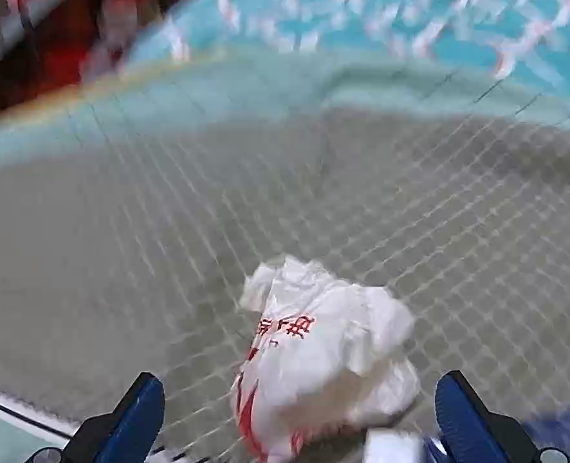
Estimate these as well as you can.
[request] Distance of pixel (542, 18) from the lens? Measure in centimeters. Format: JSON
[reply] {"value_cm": 32.1}
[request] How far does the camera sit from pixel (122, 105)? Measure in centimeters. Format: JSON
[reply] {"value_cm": 35.6}
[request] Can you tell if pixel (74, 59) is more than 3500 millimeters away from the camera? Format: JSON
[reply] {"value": false}
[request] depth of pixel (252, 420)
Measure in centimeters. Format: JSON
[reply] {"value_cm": 11.3}
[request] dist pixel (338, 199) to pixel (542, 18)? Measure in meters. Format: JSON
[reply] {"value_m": 0.347}
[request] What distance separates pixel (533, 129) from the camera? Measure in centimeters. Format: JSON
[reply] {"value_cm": 22.7}
